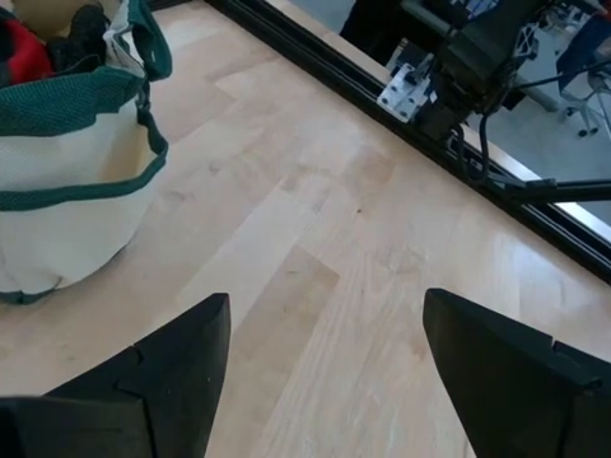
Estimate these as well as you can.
### between pixel 64,136 and pixel 322,328 which is further from camera
Pixel 322,328.

### between pixel 405,188 and pixel 409,288 which is further from camera
Pixel 405,188.

### between pixel 388,37 and pixel 539,297 which is further from camera
Pixel 388,37.

### Depth estimate for pixel 326,87, please.
0.56 meters.

### Estimate how far pixel 322,328 lies from pixel 405,188 in the physical scene.
0.24 meters.

